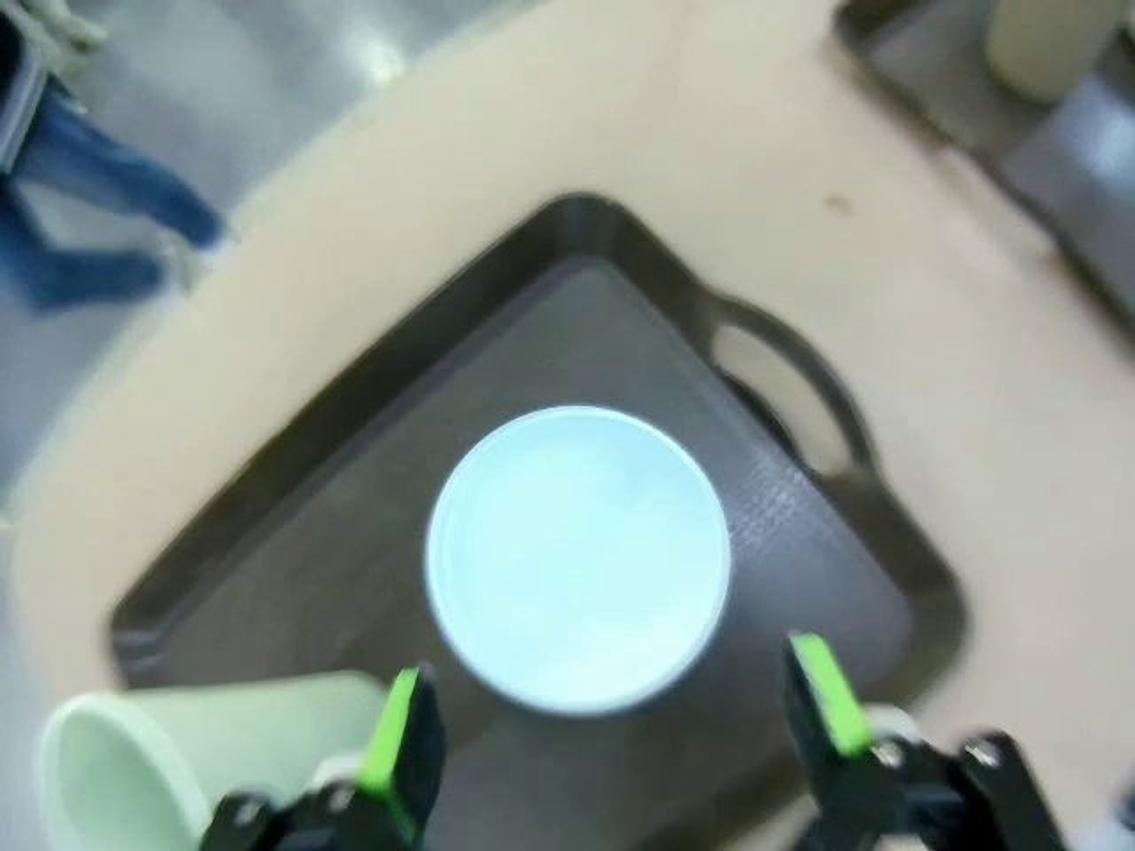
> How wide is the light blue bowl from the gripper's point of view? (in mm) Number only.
115
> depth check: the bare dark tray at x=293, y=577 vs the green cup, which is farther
bare dark tray
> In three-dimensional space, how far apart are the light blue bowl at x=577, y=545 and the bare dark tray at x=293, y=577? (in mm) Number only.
170
